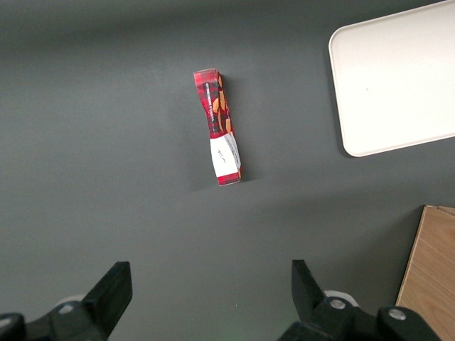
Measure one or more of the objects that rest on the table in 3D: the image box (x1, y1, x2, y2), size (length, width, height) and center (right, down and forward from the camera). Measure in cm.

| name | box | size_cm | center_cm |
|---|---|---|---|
| red snack packet | [194, 69, 241, 185] | [20.7, 4.8, 10.9] | [-1.3, -8.4, 54.6] |

